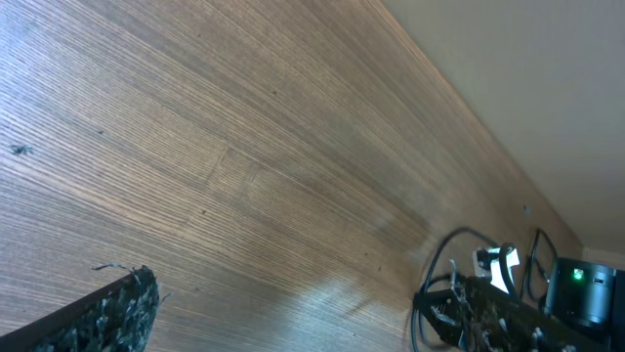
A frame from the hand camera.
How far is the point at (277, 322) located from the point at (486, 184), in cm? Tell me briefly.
From the point at (277, 322) to the point at (486, 184) it is 44.1 cm.
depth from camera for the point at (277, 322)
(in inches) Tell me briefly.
From where the picture was taken, the point at (277, 322) is about 12.9 in away.
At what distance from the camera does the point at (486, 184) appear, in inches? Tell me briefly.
The point at (486, 184) lies at roughly 22.2 in from the camera.
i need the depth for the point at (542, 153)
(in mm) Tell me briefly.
The distance from the camera to the point at (542, 153) is 570 mm.
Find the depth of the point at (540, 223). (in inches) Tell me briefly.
The distance between the lens and the point at (540, 223) is 27.0 in.
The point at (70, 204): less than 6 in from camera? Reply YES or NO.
NO
